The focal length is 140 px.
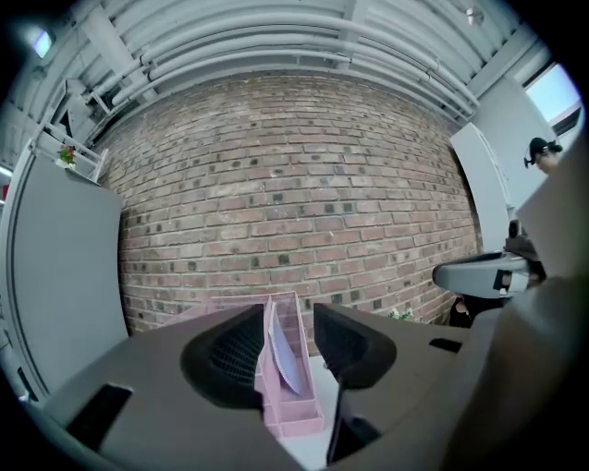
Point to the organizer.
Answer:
(294, 405)

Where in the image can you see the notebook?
(282, 355)

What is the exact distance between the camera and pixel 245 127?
1.861 feet

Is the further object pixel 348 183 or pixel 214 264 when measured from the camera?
pixel 348 183

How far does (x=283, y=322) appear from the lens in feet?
1.519

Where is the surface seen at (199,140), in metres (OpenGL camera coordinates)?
(-0.480, 0.481, -0.543)

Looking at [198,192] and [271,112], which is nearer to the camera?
[198,192]

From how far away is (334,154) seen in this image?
576mm

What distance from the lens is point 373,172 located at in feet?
1.902

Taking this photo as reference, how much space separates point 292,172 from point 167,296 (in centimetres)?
75.1

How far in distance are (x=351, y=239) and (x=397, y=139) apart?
2.376 ft

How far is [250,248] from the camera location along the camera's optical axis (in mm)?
494

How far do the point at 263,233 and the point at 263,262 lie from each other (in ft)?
0.354

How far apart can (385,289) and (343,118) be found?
0.893 meters

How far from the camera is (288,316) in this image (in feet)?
1.532

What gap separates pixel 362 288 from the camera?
1.652 ft

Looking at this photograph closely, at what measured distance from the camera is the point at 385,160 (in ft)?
1.966

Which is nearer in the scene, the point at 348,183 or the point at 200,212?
the point at 200,212

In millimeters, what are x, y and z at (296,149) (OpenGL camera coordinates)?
(9, 386, -565)
